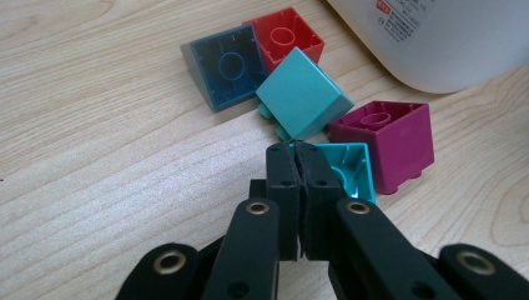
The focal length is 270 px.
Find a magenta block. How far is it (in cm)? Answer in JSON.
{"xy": [389, 125], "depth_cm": 10.9}
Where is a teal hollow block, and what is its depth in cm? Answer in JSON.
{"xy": [303, 99], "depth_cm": 12.0}
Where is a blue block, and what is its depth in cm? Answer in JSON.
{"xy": [225, 63], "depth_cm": 12.9}
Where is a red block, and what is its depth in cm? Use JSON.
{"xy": [283, 31], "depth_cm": 14.2}
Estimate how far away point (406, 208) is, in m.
0.127
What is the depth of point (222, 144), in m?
0.132
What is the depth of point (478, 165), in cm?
14.1
